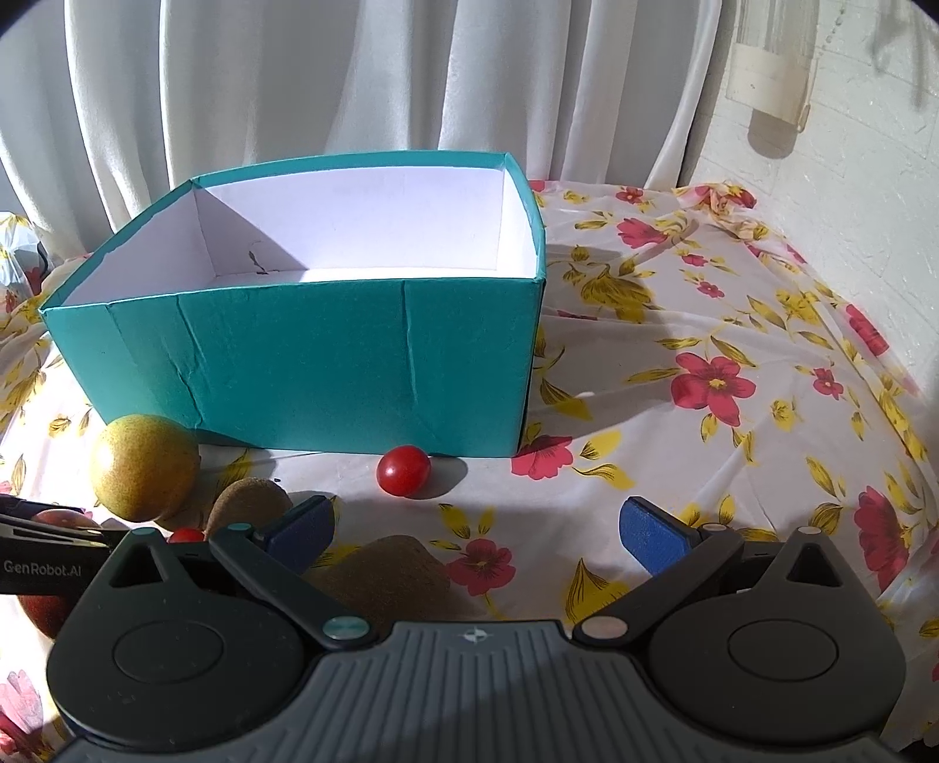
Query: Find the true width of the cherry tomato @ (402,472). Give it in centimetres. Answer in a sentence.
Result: My estimate is 2.8 cm.
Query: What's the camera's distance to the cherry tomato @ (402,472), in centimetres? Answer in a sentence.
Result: I'd say 20.7 cm.
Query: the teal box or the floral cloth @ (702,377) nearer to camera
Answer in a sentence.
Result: That would be the teal box.
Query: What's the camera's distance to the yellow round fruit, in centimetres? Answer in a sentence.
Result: I'd estimate 16.8 cm.
